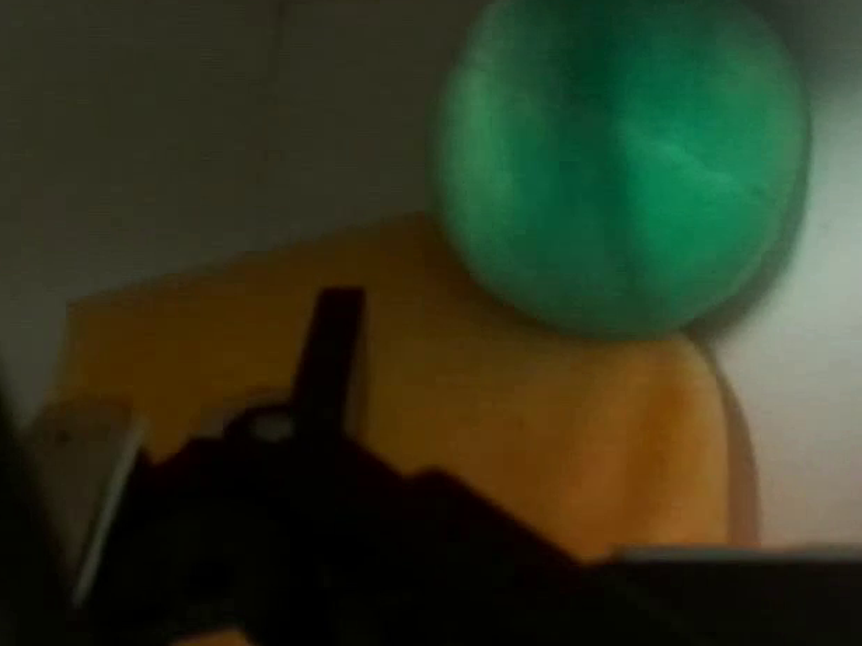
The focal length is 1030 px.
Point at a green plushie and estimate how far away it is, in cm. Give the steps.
Position in the image: (621, 114)
Edge pixels: (439, 118), (803, 177)
Apparent size = √((803 − 439)² + (177 − 118)²) = 369 px
Real size ≈ 6.3 cm
Depth = focal length × real size ÷ apparent size = 1030 × 6.3 ÷ 369 = 17.6 cm
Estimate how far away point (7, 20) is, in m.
0.306
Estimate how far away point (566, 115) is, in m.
0.162
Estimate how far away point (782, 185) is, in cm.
17.2
